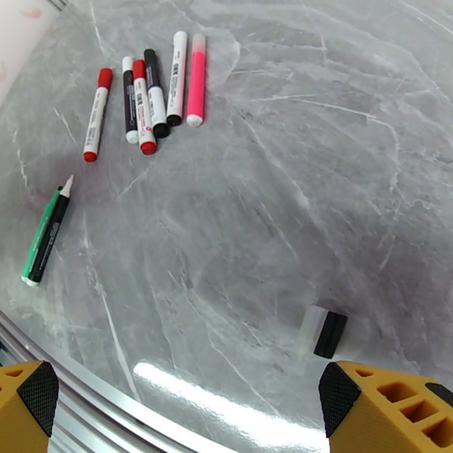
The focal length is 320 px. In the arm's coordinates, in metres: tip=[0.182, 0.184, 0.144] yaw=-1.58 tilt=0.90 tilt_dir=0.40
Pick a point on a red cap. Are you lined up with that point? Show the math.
Red cap: pixel (105, 77)
Spot straight below the gripper: (277, 350)
Error right in the picture ≈ -0.182 m
Error up in the picture ≈ 0.324 m
Picture right, in the arm's axes = (cos(yaw), sin(yaw)) = (cos(-1.58), sin(-1.58)) = (-0.009, -1.000)
Picture up, in the arm's axes = (-sin(yaw), cos(yaw)) = (1.000, -0.009)
Move = error right * picture right + error up * picture up = -0.182 * (-0.009, -1.000) + 0.324 * (1.000, -0.009) = (0.326, 0.179) m
Goal = tip + move = (0.182, 0.184) + (0.326, 0.179) = (0.508, 0.363) m
Distance to move = sqrt(0.326^2 + 0.179^2) = 0.372 m
Lined up (within 0.02 m)? 0.372 >= 0.02, so no
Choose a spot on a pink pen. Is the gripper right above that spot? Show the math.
Pink pen: pixel (198, 48)
Spot straight below the gripper: (277, 350)
Error right in the picture ≈ -0.048 m
Error up in the picture ≈ 0.309 m
Picture right, in the arm's axes = (cos(yaw), sin(yaw)) = (cos(-1.58), sin(-1.58)) = (-0.009, -1.000)
Picture up, in the arm's axes = (-sin(yaw), cos(yaw)) = (1.000, -0.009)
Move = error right * picture right + error up * picture up = -0.048 * (-0.009, -1.000) + 0.309 * (1.000, -0.009) = (0.309, 0.045) m
Goal = tip + move = (0.182, 0.184) + (0.309, 0.045) = (0.491, 0.229) m
Distance to move = sqrt(0.309^2 + 0.045^2) = 0.312 m
Lined up (within 0.02 m)? 0.312 >= 0.02, so no
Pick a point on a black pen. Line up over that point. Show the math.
Black pen: pixel (47, 241)
Spot straight below the gripper: (277, 350)
Error right in the picture ≈ -0.246 m
Error up in the picture ≈ 0.111 m
Picture right, in the arm's axes = (cos(yaw), sin(yaw)) = (cos(-1.58), sin(-1.58)) = (-0.009, -1.000)
Picture up, in the arm's axes = (-sin(yaw), cos(yaw)) = (1.000, -0.009)
Move = error right * picture right + error up * picture up = -0.246 * (-0.009, -1.000) + 0.111 * (1.000, -0.009) = (0.113, 0.245) m
Goal = tip + move = (0.182, 0.184) + (0.113, 0.245) = (0.295, 0.429) m
Distance to move = sqrt(0.113^2 + 0.245^2) = 0.270 m
Lined up before the move (within 0.02 m)? 0.270 >= 0.02, so no
